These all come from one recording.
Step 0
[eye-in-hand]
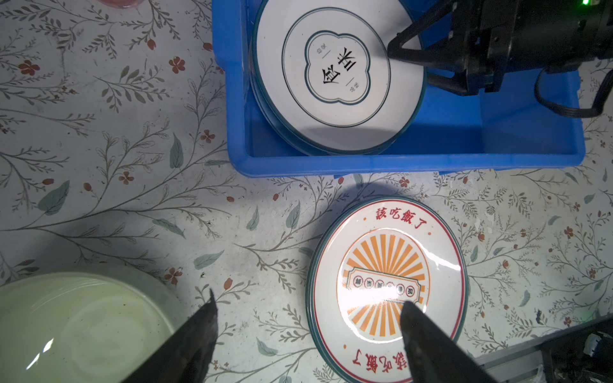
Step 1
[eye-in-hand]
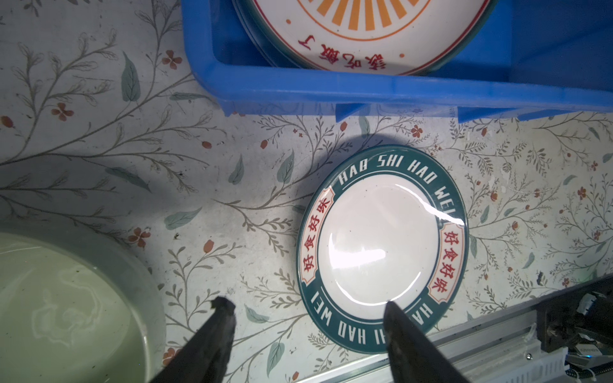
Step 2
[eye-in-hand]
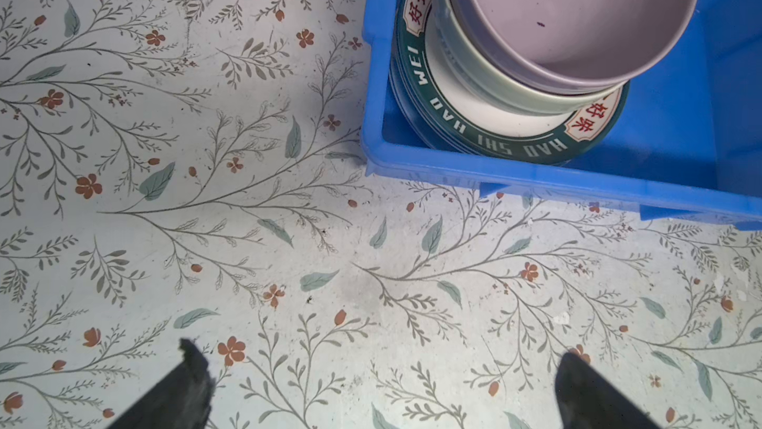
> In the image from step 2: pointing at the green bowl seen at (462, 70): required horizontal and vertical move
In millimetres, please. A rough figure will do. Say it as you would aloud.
Sixty-two millimetres to the right / thirty-six millimetres up.
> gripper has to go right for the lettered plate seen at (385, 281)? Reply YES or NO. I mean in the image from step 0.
YES.
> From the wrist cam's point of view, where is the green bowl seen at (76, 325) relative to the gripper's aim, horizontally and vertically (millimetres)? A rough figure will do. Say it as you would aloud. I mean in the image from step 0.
Two hundred twelve millimetres to the left / one hundred four millimetres down.
